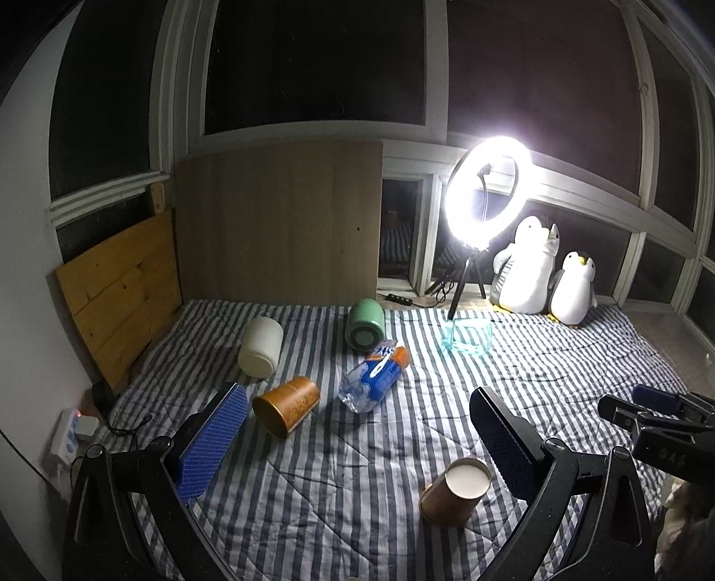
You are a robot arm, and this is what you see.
far object the striped quilt at (324,503) vs the plastic bottle at (363,388): The plastic bottle
true width of the plastic bottle at (363,388): 2.3 inches
the striped quilt at (324,503) distance from the plastic bottle at (363,388): 6.8 inches
depth at the brown paper cup at (281,408): 13.2 inches
